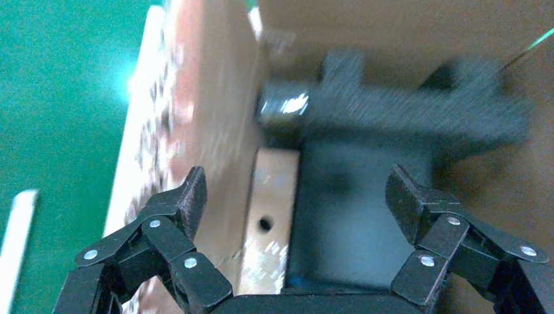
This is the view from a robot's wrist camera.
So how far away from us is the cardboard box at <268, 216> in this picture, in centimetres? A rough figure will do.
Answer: Estimated at 32cm.
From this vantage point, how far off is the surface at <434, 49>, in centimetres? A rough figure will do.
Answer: Close to 28cm.
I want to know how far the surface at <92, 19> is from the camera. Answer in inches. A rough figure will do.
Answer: Roughly 14in from the viewpoint.
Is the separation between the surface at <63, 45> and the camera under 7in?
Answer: Nope
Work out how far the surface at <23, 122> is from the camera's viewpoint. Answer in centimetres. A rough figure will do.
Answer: Approximately 36cm.
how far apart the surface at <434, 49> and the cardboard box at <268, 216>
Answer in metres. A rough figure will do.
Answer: 0.24m
